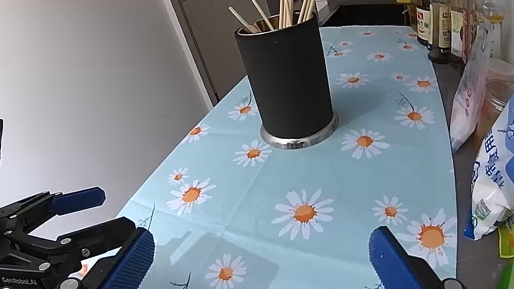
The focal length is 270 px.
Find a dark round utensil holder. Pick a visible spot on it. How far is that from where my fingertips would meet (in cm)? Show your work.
Where the fingertips would meet: at (262, 230), depth ≈ 12.9 cm
Dark round utensil holder: at (285, 64), depth ≈ 29.5 cm
Ahead = object depth - fingertip depth = 29.5 - 12.9 = 16.6 cm
Right of the fingertips ≈ 2.8 cm
Down from the fingertips ≈ -14.2 cm
Straight-line distance = sqrt(ahead^2 + right^2 + down^2) = sqrt(16.6^2 + 2.8^2 + (-14.2)^2) = 22.0 cm
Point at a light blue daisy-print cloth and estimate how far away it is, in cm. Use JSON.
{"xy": [261, 287], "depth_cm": 22.5}
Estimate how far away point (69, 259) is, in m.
0.11
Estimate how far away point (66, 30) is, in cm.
97.8
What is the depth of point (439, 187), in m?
0.24
